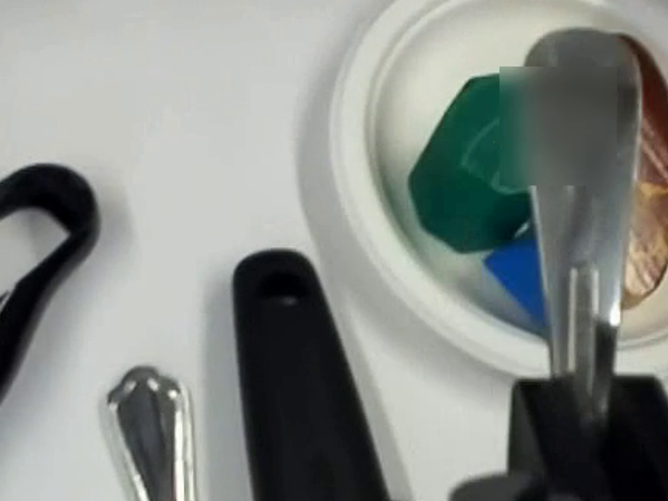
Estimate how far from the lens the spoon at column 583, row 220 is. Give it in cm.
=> 17.8
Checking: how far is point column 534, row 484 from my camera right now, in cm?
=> 13.3
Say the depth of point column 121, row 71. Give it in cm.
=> 35.6
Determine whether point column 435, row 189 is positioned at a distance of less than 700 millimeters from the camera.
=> yes
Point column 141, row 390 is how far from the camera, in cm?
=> 31.6
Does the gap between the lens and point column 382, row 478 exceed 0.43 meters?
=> no
